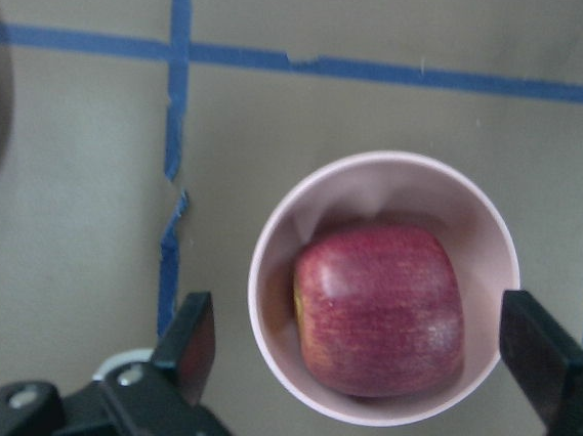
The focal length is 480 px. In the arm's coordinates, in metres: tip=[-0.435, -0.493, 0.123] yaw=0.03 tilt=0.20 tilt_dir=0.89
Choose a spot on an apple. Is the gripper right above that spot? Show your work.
Apple: at (379, 309)
Going straight down, the gripper lands at: (334, 270)
Gap right in the image ~ 0.020 m
Gap up in the image ~ -0.017 m
Image right, in the arm's axes = (cos(yaw), sin(yaw)) = (cos(0.03), sin(0.03)) = (1.000, 0.030)
Image up, in the arm's axes = (-sin(yaw), cos(yaw)) = (-0.030, 1.000)
Move = gap right * image right + gap up * image up = 0.020 * (1.000, 0.030) + (-0.017) * (-0.030, 1.000) = (0.021, -0.016) m
Goal = tip + move = (-0.435, -0.493) + (0.021, -0.016) = (-0.414, -0.509) m
Distance to move = sqrt(0.021**2 + (-0.016)**2) = 0.026 m
Lined up (within 0.02 m)? 0.026 >= 0.02, so no
